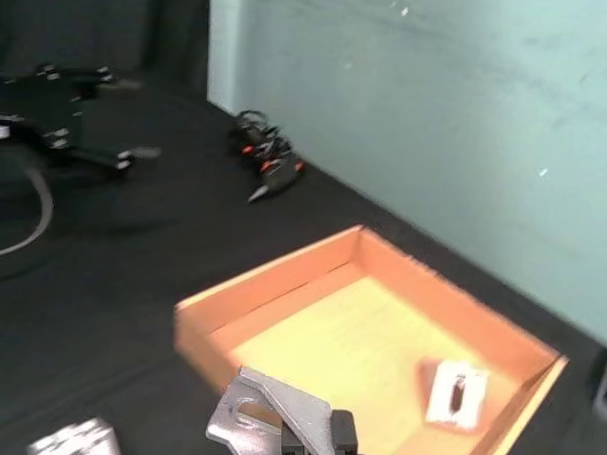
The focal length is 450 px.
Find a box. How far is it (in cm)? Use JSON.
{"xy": [345, 318], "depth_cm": 37.7}
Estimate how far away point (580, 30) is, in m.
0.581
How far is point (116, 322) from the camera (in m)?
0.325
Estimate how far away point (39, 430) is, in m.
0.252
